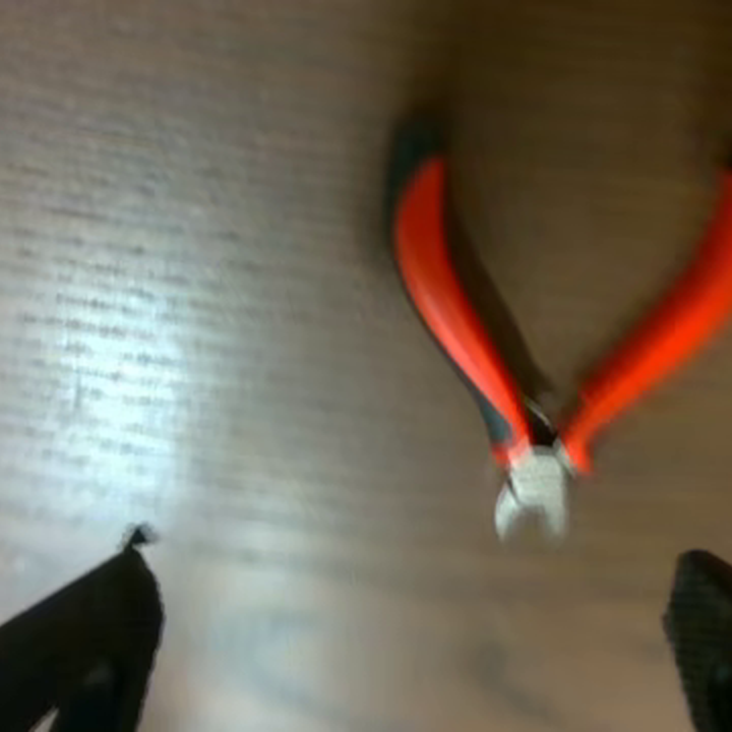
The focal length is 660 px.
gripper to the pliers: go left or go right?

right

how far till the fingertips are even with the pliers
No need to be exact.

7cm

